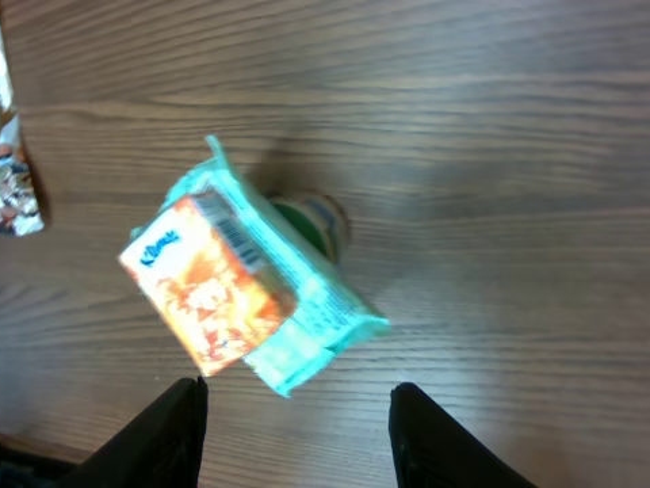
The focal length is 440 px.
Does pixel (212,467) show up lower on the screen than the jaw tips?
Yes.
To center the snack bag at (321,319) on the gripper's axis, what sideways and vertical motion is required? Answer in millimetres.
Move the gripper 10 mm to the right and 54 mm down.
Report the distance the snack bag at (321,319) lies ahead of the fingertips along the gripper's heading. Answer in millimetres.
Still 110 mm.
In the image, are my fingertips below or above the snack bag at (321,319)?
In the image, the fingertips are below the snack bag at (321,319).
